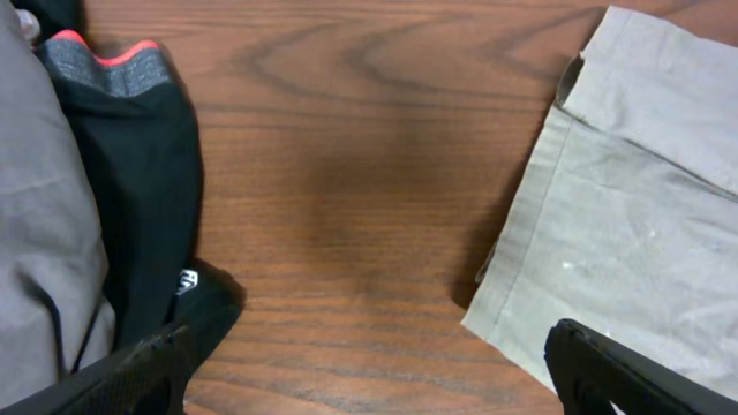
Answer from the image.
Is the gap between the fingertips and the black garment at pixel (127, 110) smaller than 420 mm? Yes
